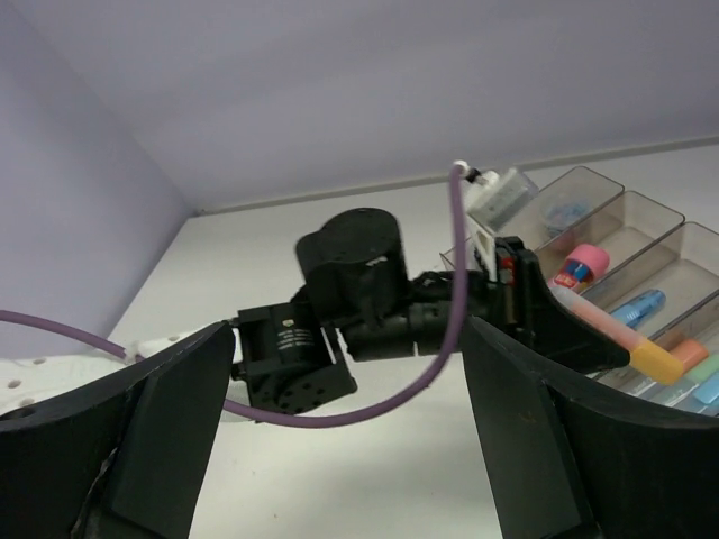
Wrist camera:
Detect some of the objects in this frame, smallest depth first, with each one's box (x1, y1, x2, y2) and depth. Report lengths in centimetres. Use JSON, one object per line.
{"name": "blue marker", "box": [610, 289, 666, 329], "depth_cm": 47.4}
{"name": "clear plastic organizer tray", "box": [584, 222, 719, 339], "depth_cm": 49.9}
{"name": "pink cap bottle", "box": [549, 244, 610, 293], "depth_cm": 50.3}
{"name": "clear plastic organizer tray", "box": [535, 191, 684, 278], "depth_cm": 55.2}

